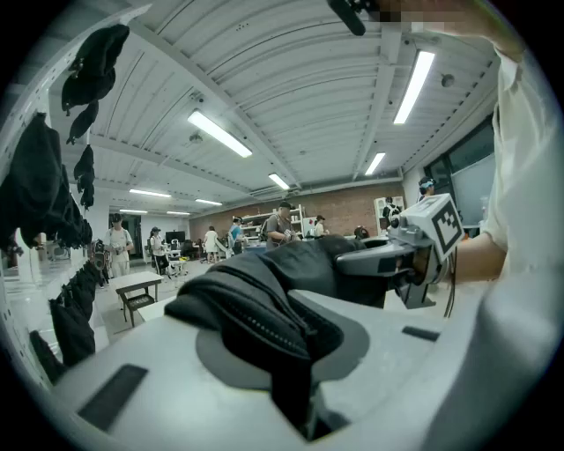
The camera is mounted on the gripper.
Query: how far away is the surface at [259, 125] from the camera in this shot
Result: Maybe 1.88 meters.
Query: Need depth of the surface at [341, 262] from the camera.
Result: Approximately 0.16 meters.
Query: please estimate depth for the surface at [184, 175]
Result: About 3.03 meters from the camera.
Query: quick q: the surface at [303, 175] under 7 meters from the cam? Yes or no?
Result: yes
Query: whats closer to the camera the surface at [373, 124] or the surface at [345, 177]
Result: Going with the surface at [373, 124].
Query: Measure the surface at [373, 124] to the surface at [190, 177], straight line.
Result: Close to 4.35 meters.
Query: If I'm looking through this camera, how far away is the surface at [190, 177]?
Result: Depth: 3.21 meters.
